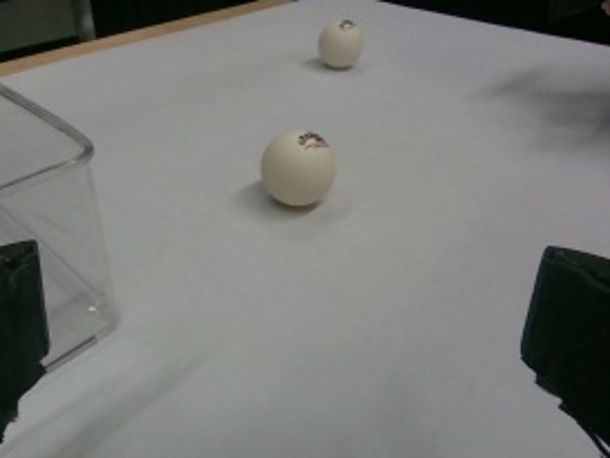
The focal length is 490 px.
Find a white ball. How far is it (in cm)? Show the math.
Location: (342, 36)
Edges: (340, 21), (340, 68)
Span in the image = 68 - 21 = 47 px
Physical span ≈ 3.9 cm
Depth = focal length × physical span / span in the image = 490 × 3.9 / 47 = 40.7 cm
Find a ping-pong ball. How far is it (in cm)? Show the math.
Location: (300, 164)
Edges: (298, 130), (298, 204)
Span in the image = 204 - 130 = 74 px
Physical span ≈ 3.8 cm
Depth = focal length × physical span / span in the image = 490 × 3.8 / 74 = 25.2 cm
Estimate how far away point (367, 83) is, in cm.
41.4
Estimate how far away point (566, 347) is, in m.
0.078
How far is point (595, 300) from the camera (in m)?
0.072
